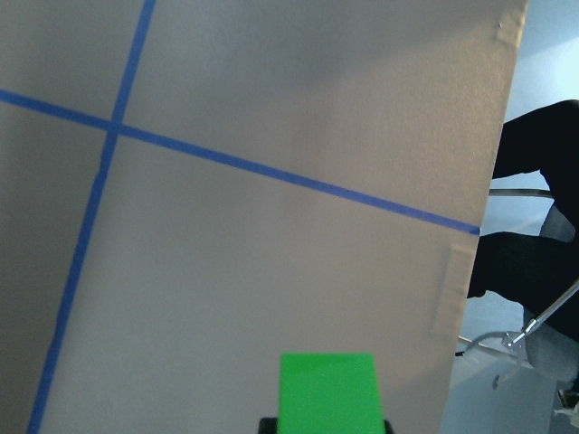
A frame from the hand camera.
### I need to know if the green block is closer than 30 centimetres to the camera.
yep

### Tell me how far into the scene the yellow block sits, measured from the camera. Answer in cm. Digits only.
no yellow block visible

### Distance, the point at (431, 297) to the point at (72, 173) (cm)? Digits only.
38.5

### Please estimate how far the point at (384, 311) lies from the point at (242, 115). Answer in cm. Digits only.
25.4

